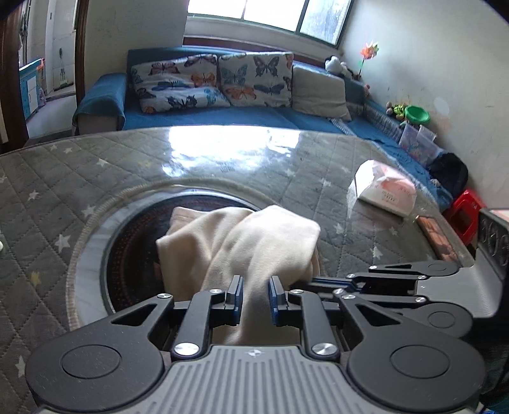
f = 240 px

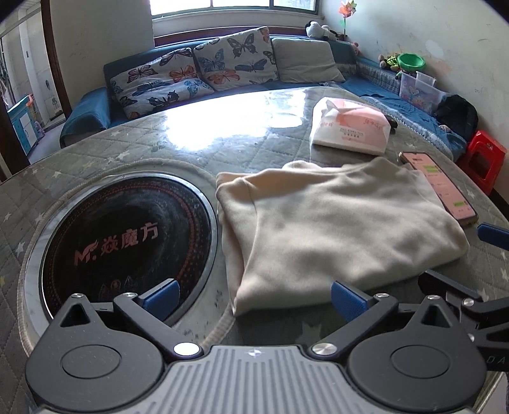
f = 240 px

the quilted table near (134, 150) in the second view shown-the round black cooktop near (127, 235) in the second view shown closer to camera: The round black cooktop.
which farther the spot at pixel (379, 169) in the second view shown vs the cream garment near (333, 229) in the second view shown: The spot at pixel (379, 169) in the second view shown.
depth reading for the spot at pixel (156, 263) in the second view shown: 0.22 meters.
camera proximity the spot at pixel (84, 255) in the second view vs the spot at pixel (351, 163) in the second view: The spot at pixel (84, 255) in the second view.
